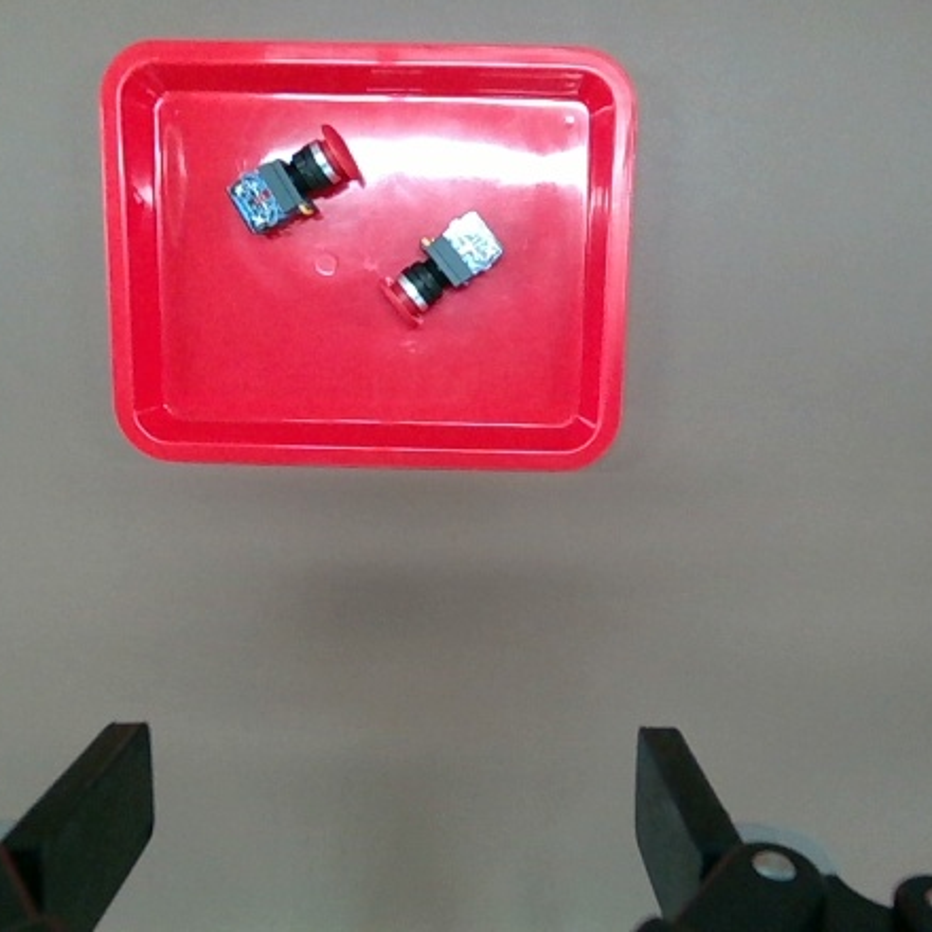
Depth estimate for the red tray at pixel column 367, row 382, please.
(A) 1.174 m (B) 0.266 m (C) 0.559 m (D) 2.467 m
(C) 0.559 m

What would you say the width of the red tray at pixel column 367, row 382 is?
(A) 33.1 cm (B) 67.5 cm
(A) 33.1 cm

